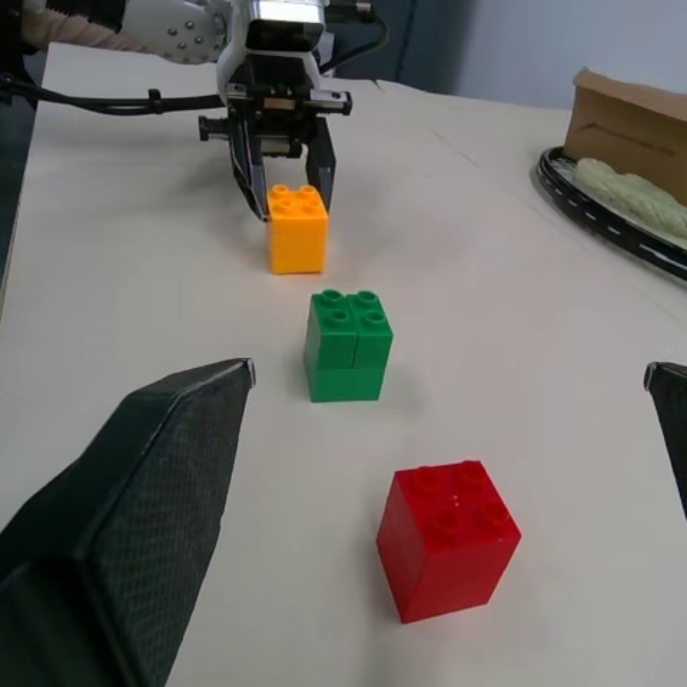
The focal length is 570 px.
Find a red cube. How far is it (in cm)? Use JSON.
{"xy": [450, 537], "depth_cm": 15.9}
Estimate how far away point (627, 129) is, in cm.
55.8
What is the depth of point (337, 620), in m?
0.168
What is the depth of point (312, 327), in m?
0.241
